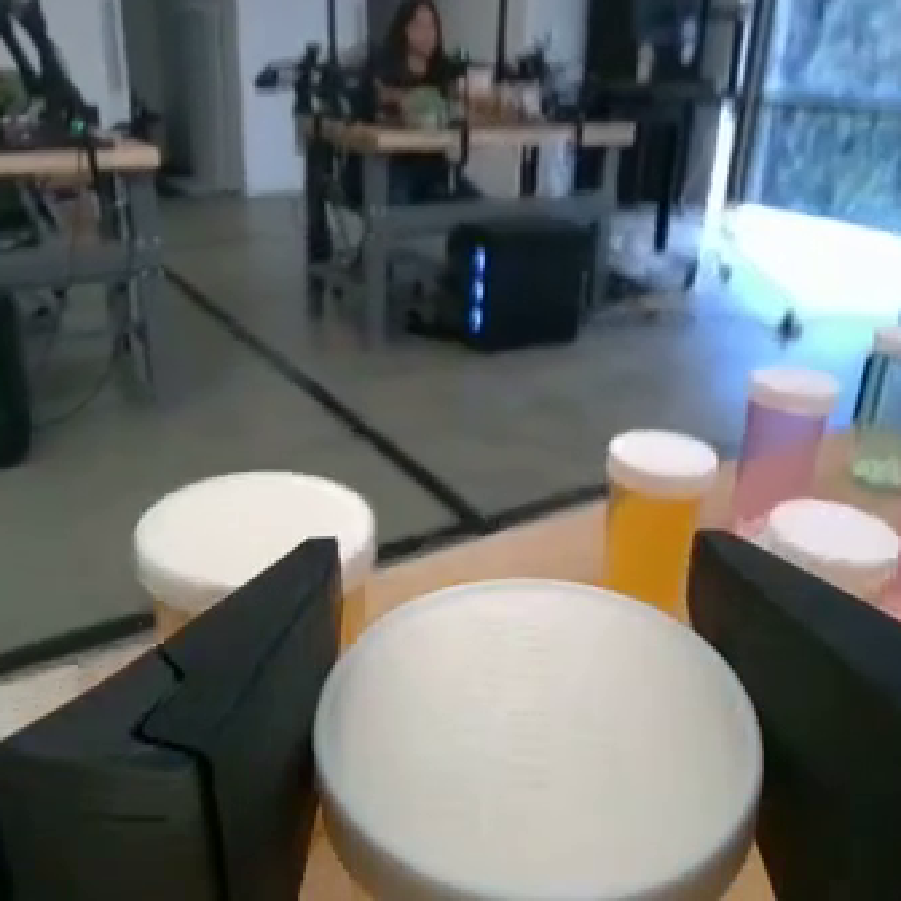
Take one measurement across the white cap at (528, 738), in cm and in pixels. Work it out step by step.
Real size ≈ 4.4 cm
Edges: (312, 738), (760, 738)
Apparent size = 760 - 312 = 448 px
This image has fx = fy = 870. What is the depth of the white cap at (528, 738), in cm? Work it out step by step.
Distance = focal length * real size / apparent size = 870 * 4.4 / 448 = 8.5 cm
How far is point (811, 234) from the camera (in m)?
4.96
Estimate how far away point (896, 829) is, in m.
0.07
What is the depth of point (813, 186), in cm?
495.5
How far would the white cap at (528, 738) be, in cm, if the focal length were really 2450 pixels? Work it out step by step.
Distance = focal length * real size / apparent size = 2450 * 4.4 / 448 = 24.1 cm
